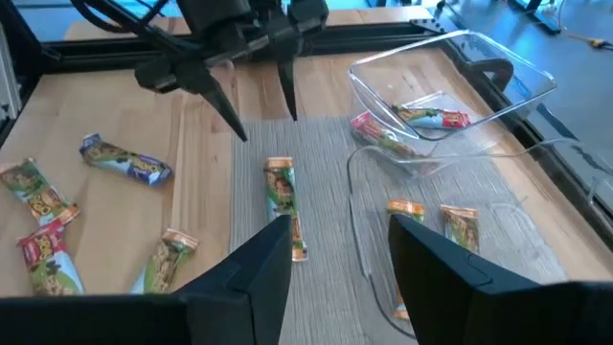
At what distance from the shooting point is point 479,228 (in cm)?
36.7

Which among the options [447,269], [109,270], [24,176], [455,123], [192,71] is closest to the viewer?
[447,269]

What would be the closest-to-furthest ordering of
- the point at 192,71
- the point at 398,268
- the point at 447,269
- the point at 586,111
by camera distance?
the point at 447,269 → the point at 398,268 → the point at 192,71 → the point at 586,111

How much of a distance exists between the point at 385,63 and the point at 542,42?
2.718m

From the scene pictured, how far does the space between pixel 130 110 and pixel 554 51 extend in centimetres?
304.5

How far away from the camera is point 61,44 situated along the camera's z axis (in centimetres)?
53.4

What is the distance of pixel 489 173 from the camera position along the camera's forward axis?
0.420 m

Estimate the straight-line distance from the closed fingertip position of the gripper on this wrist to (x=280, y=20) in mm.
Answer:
234

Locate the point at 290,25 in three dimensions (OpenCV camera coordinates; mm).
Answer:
(-19, -134, 280)

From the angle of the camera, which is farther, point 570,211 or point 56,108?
point 56,108

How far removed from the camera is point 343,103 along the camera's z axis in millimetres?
500

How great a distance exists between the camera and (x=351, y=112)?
1.599ft

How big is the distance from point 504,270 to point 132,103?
0.541 meters

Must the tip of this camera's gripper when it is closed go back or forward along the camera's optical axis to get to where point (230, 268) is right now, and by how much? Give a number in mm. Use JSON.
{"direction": "back", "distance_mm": 41}

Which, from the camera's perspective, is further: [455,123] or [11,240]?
[455,123]

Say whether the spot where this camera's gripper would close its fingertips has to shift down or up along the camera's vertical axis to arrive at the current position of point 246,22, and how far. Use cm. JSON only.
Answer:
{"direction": "up", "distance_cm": 15.2}

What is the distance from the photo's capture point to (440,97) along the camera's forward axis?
0.521 metres

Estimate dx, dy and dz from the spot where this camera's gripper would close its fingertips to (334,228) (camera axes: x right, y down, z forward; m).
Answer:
(0.015, 0.045, 0.250)

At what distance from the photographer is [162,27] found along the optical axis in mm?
613

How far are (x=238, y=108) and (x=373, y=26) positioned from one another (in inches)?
13.82

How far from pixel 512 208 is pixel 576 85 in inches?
95.42

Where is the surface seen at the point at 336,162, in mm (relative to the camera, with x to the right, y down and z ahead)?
(33, -16, 422)

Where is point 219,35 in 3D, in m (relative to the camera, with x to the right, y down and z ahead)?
(-0.082, -0.123, 0.275)

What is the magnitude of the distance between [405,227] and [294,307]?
24.6 cm

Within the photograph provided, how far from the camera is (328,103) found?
0.500 meters

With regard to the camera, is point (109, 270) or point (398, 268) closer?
point (398, 268)

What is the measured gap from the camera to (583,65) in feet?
7.490
